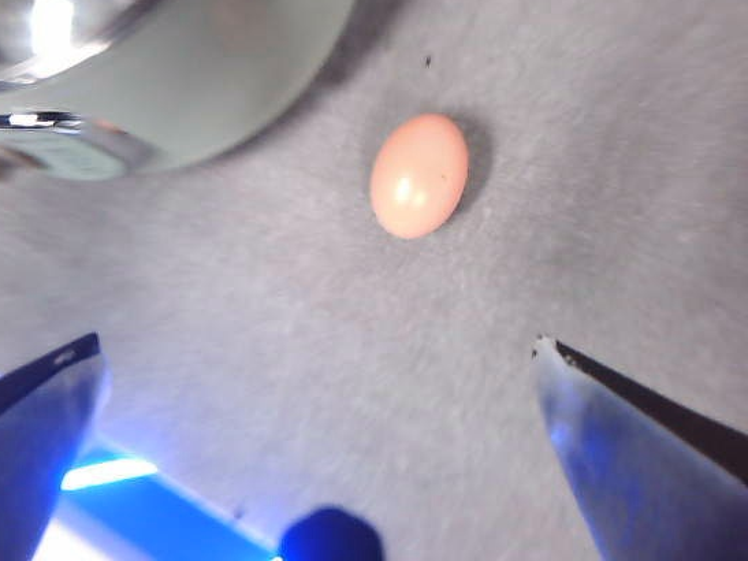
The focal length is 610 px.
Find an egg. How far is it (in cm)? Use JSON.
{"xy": [421, 164], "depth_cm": 27.4}
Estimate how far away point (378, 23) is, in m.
0.33
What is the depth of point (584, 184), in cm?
28.8
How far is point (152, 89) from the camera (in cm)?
24.3
